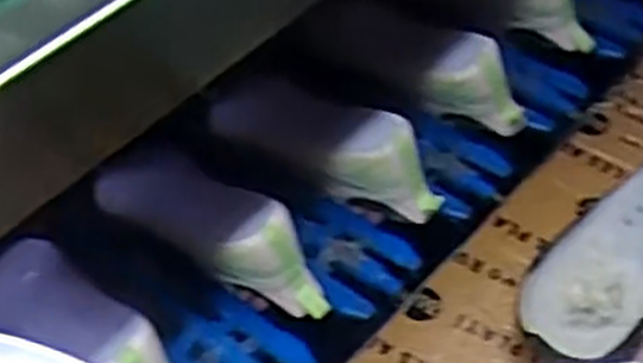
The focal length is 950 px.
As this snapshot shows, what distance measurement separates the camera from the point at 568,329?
689mm

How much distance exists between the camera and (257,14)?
2.079ft

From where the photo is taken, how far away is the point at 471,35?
78.6 centimetres

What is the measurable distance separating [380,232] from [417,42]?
0.560ft

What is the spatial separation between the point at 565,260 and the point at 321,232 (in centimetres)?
21.0

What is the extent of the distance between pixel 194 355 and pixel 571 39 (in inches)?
17.51

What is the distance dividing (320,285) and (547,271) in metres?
0.182

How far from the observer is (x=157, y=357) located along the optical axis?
0.693m

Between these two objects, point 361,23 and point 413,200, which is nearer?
point 413,200

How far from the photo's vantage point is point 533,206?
782mm

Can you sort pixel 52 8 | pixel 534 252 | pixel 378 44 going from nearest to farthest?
pixel 52 8
pixel 534 252
pixel 378 44

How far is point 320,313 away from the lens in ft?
2.458

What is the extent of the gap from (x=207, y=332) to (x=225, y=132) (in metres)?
0.170

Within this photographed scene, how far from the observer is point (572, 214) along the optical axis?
77.9 centimetres

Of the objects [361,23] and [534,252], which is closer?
[534,252]

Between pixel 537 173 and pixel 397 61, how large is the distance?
155 millimetres

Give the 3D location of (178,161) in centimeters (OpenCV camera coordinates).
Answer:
(-12.1, -1.7, 81.0)

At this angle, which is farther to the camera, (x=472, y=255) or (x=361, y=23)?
(x=361, y=23)

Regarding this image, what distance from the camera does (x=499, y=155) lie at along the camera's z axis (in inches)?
33.24

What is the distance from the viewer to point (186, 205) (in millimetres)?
789

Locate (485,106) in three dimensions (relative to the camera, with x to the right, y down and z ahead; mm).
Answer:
(140, -64, 802)

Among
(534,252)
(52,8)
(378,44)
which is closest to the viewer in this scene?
(52,8)

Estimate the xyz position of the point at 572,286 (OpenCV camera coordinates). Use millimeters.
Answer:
(183, 76, 685)
